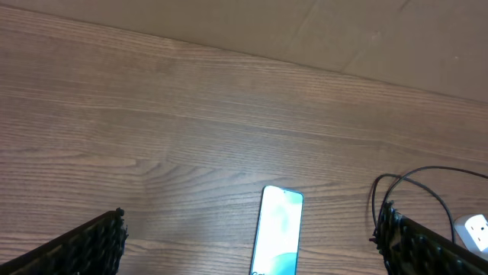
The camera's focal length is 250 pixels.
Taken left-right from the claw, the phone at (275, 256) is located 0.051 m to the right.
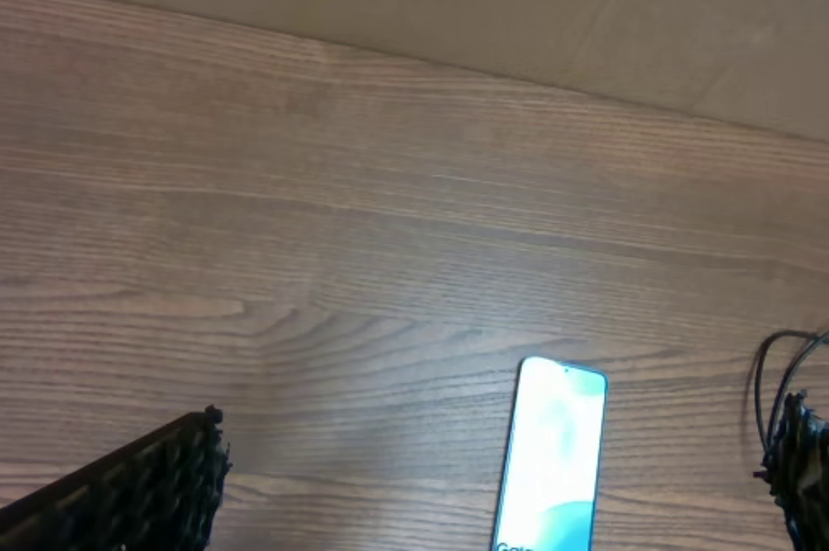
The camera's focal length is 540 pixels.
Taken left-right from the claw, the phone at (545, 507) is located 0.048 m to the right.
